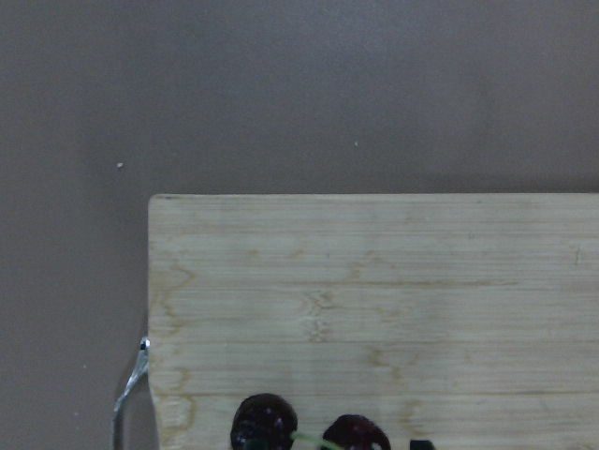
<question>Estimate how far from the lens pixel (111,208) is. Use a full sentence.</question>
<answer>The z-distance from the camera to pixel (111,208) is 0.205 m.</answer>
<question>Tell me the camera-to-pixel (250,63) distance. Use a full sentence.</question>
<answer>The camera sees pixel (250,63) at a depth of 0.205 m.</answer>
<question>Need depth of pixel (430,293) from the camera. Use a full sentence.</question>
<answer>Along the camera's viewing axis, pixel (430,293) is 0.191 m out.</answer>
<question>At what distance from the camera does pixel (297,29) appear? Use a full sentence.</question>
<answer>The z-distance from the camera to pixel (297,29) is 0.205 m.</answer>
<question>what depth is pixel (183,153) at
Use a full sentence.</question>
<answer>From where the picture was taken, pixel (183,153) is about 0.205 m away.</answer>
